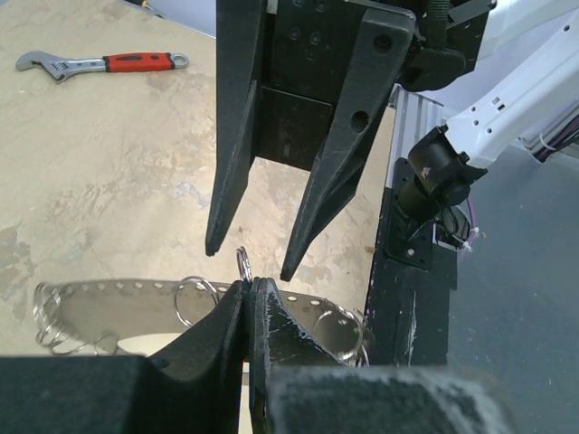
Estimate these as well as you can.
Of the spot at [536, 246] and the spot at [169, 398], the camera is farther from the spot at [536, 246].
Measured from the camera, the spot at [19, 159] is 48.9 cm away.
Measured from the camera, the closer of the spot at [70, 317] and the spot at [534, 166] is the spot at [70, 317].
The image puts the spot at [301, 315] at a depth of 46.6 cm.
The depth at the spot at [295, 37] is 17.9 cm.
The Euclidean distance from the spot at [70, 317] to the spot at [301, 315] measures 25.9 cm.
